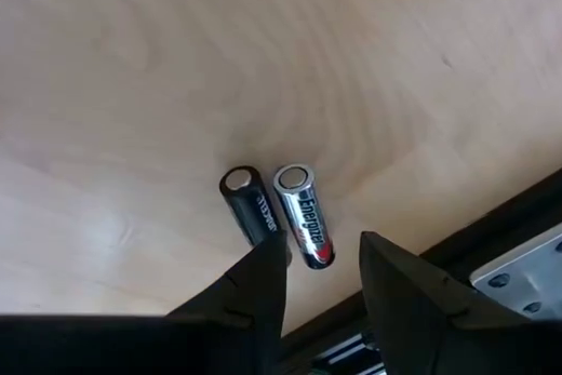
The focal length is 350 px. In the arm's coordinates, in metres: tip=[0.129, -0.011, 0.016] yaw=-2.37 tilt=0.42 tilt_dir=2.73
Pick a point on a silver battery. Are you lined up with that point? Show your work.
Silver battery: at (304, 214)
Where the gripper would land: (318, 208)
Offset right in the picture ≈ -0.004 m
Offset up in the picture ≈ -0.001 m
Picture right, in the arm's axes = (cos(yaw), sin(yaw)) = (cos(-2.37), sin(-2.37)) = (-0.717, -0.697)
Picture up, in the arm's axes = (-sin(yaw), cos(yaw)) = (0.697, -0.717)
Move = offset right × picture right + offset up × picture up = -0.004 × (-0.717, -0.697) + (-0.001) × (0.697, -0.717) = (0.002, 0.004) m
Target = tip + move = (0.129, -0.011) + (0.002, 0.004) = (0.131, -0.007) m
Distance to move = √(0.002² + 0.004²) = 0.004 m
Lined up (within 0.02 m)? 0.004 < 0.02, so yes
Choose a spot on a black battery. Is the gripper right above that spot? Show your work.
Black battery: at (254, 211)
Where the gripper would land: (318, 208)
Offset right in the picture ≈ -0.021 m
Offset up in the picture ≈ 0.005 m
Picture right, in the arm's axes = (cos(yaw), sin(yaw)) = (cos(-2.37), sin(-2.37)) = (-0.717, -0.697)
Picture up, in the arm's axes = (-sin(yaw), cos(yaw)) = (0.697, -0.717)
Move = offset right × picture right + offset up × picture up = -0.021 × (-0.717, -0.697) + 0.005 × (0.697, -0.717) = (0.019, 0.011) m
Target = tip + move = (0.129, -0.011) + (0.019, 0.011) = (0.148, 0.000) m
Distance to move = √(0.019² + 0.011²) = 0.022 m
Lined up (within 0.02 m)? 0.022 ≥ 0.02, so no
